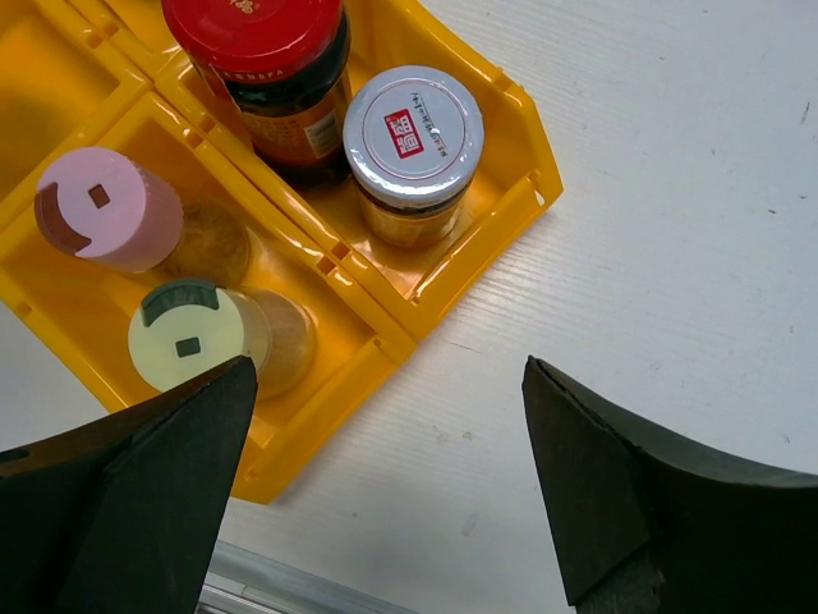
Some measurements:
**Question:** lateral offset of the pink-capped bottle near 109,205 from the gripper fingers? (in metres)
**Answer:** 0.12 to the left

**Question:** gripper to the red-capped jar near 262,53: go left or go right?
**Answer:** left

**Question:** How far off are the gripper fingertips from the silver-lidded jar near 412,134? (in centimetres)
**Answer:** 11

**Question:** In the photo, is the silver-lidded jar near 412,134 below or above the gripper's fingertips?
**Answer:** above

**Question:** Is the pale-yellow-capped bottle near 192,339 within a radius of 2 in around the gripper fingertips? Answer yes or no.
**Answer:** no

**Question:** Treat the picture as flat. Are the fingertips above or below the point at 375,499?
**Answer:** above

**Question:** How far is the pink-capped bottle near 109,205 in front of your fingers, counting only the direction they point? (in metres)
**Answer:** 0.08

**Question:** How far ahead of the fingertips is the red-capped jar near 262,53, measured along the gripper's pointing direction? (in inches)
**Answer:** 4

